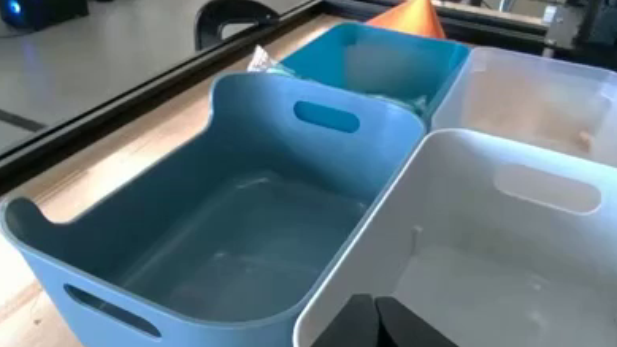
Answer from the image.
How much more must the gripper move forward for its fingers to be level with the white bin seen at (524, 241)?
Approximately 7.5 in.
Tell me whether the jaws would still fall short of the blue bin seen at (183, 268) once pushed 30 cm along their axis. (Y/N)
N
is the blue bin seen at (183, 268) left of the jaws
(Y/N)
Y
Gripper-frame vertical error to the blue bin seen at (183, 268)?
It's 2.6 in down.
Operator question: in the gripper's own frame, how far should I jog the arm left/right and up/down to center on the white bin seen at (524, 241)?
You'd move 4.3 in right and 2.0 in down.
